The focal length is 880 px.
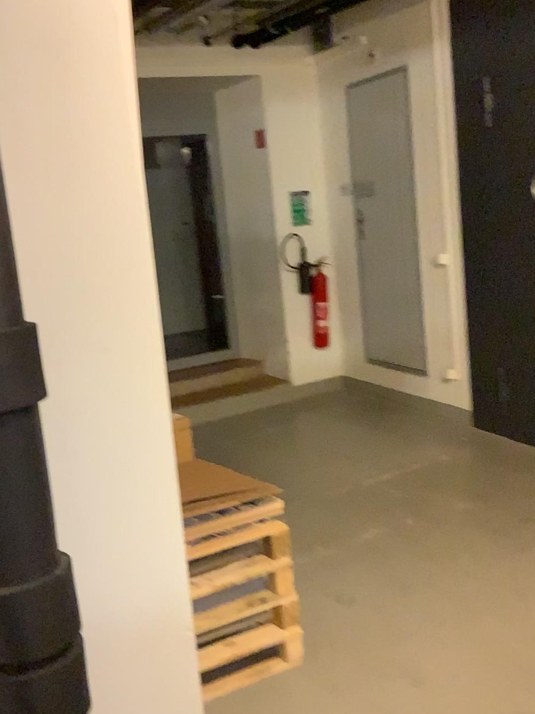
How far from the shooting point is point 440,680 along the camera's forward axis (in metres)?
2.91

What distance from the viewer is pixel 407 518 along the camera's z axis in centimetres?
434

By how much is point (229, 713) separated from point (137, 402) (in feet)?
4.48

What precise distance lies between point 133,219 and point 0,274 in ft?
1.33

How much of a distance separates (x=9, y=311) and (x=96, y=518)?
0.60 meters

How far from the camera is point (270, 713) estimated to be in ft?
9.21

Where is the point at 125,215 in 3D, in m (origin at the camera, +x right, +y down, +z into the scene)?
(-0.31, -0.31, 1.90)

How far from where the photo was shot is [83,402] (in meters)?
1.94

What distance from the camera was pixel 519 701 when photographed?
2754mm

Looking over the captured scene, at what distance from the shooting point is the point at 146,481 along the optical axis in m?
2.00

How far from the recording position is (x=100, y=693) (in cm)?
209

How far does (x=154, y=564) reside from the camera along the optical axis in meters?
2.05

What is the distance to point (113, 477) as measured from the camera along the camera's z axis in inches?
78.2

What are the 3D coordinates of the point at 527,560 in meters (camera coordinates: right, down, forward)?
(1.10, 0.86, 3.75)

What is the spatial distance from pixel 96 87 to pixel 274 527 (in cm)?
172

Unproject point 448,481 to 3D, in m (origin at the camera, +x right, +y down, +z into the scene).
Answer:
(0.99, 0.68, 4.83)
